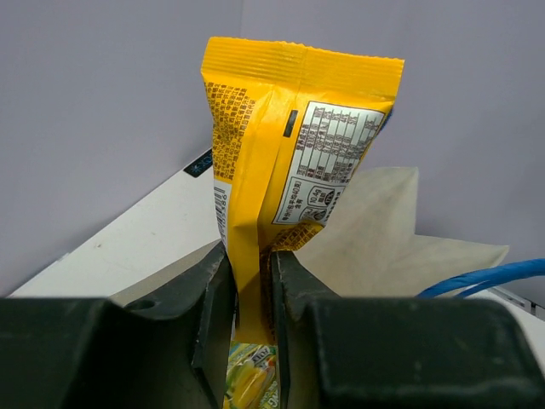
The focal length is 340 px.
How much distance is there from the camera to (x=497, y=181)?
0.51m

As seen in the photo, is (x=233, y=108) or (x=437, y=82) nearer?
(x=233, y=108)

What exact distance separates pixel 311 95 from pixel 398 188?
219mm

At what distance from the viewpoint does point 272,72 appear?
0.10 metres

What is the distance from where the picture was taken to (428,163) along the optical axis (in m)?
0.55

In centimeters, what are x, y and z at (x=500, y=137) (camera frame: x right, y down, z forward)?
(33.6, -10.0, 47.3)

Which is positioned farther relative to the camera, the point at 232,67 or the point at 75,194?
the point at 75,194

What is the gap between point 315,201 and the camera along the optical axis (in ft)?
0.36

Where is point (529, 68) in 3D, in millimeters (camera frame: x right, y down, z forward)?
(329, -174, 413)

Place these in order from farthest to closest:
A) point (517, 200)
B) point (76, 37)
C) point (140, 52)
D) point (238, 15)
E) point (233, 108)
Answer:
point (238, 15)
point (517, 200)
point (140, 52)
point (76, 37)
point (233, 108)

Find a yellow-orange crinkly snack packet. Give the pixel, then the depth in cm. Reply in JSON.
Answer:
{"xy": [285, 145], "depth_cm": 10.2}

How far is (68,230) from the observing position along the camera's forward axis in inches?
19.31

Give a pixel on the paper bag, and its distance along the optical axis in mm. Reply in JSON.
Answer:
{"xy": [383, 221], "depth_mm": 302}

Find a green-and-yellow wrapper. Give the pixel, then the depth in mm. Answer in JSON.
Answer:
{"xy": [247, 379], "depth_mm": 393}

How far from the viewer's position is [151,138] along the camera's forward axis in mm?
544

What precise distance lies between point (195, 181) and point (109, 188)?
0.536ft

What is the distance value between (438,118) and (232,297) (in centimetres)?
50.2

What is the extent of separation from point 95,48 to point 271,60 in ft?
1.22

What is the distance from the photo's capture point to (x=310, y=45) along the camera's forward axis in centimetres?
54.2

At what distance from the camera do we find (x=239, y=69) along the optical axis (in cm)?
10.9
